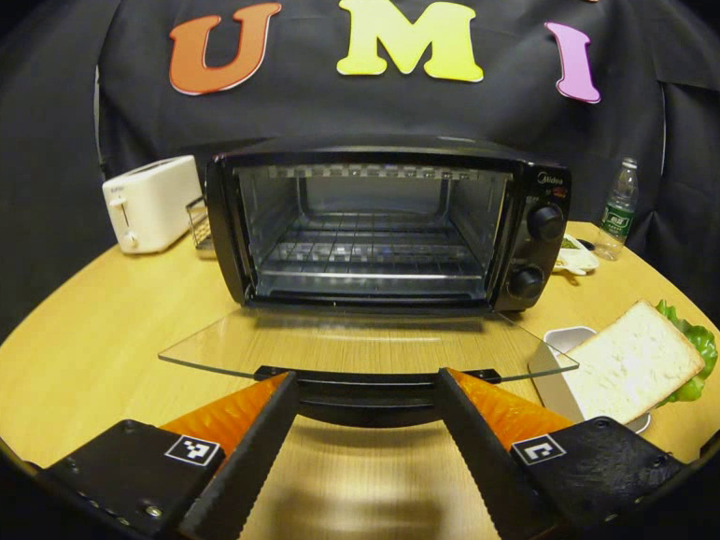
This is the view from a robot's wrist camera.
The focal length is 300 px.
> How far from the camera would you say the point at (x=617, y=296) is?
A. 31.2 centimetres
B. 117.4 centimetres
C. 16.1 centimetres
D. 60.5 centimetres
A
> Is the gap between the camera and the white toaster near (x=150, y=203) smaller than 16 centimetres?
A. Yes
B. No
B
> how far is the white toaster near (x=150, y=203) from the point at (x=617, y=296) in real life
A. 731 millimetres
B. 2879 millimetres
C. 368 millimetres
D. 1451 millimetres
A
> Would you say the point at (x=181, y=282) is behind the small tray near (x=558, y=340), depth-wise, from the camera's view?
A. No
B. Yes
B
